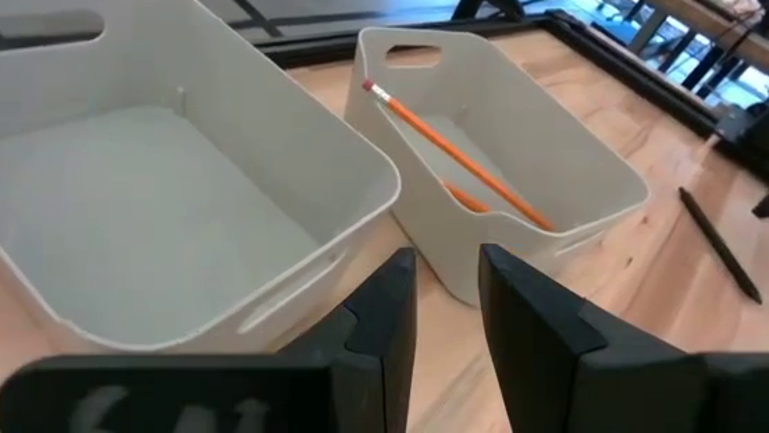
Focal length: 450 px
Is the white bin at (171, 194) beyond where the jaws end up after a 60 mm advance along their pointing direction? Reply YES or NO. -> YES
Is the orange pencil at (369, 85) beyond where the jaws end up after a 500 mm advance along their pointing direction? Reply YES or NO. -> NO
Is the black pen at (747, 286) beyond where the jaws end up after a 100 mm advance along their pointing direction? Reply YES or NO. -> YES
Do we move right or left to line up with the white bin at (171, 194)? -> With the gripper as reference, the white bin at (171, 194) sits to the left.
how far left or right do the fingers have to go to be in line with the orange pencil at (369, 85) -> To line the gripper up with the orange pencil at (369, 85), it needs to move 3.3 cm left.
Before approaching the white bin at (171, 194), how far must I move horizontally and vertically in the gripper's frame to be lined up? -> The alignment correction needed for the white bin at (171, 194) in gripper coordinates is 14.3 cm left and 3.5 cm down.
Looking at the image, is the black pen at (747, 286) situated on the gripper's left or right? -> For alignment with the black pen at (747, 286), the direction of travel is right.
